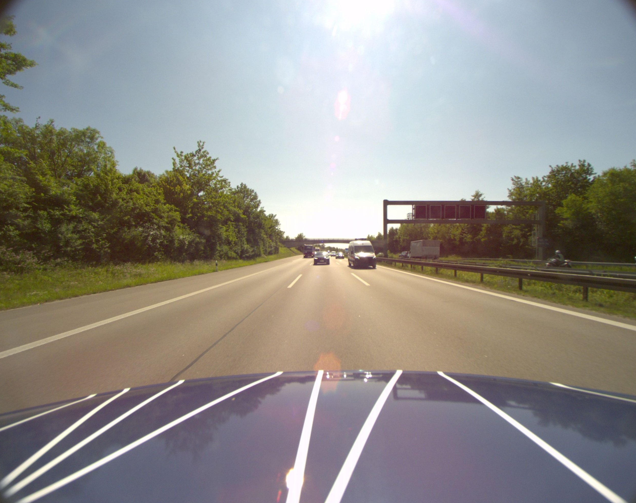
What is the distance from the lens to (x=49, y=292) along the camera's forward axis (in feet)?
33.3

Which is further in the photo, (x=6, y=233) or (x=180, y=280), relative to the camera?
(x=180, y=280)

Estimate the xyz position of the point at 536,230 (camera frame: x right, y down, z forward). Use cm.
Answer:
(2956, -279, 3100)

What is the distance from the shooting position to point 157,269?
60.5 ft

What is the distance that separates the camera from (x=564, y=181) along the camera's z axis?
99.7ft

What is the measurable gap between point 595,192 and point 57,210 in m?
47.0

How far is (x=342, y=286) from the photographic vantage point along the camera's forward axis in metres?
11.2

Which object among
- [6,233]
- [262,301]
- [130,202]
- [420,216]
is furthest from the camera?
[420,216]

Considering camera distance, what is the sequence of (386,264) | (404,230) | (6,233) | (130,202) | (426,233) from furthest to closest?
(404,230) → (426,233) → (386,264) → (130,202) → (6,233)

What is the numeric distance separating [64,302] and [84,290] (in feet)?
10.4

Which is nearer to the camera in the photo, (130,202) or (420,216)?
(130,202)

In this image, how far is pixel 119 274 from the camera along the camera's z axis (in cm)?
1483

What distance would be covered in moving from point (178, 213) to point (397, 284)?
2201 cm

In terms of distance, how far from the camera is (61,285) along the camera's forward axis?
11.4 m

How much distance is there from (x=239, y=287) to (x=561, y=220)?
41071 millimetres

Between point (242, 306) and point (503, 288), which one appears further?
point (503, 288)

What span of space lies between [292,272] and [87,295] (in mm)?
11607

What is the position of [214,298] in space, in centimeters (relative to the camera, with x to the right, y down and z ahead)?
(-399, 180, 895)

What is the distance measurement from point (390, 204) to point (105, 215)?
28.0 metres

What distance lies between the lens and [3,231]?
11014 millimetres

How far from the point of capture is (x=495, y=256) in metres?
40.0

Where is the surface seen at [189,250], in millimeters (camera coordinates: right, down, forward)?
(-13367, -100, 24298)

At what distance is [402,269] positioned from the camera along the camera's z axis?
740 inches
